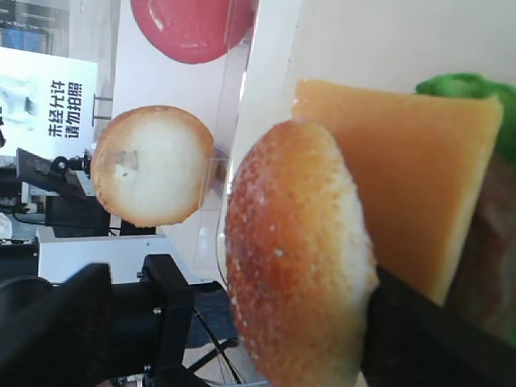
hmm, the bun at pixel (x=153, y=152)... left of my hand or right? Left.
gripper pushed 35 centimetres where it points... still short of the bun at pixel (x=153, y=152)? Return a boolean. False
